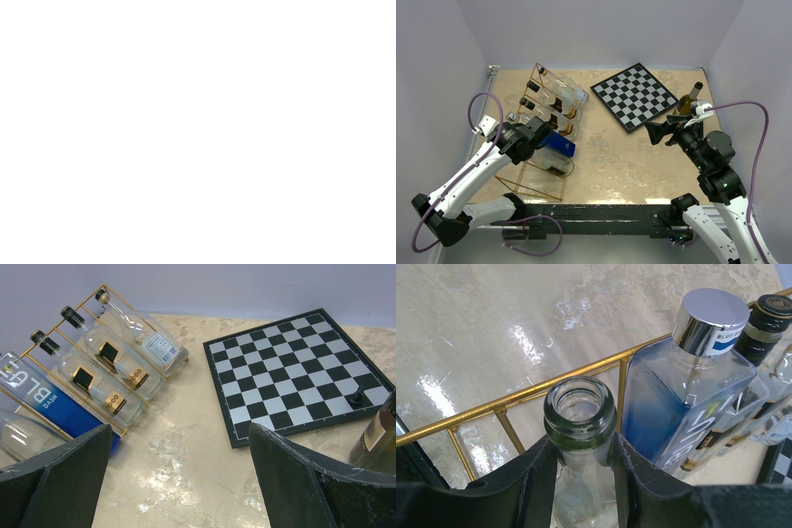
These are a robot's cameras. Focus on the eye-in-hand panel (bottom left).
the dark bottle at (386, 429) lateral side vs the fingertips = right
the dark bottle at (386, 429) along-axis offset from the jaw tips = 82 millimeters
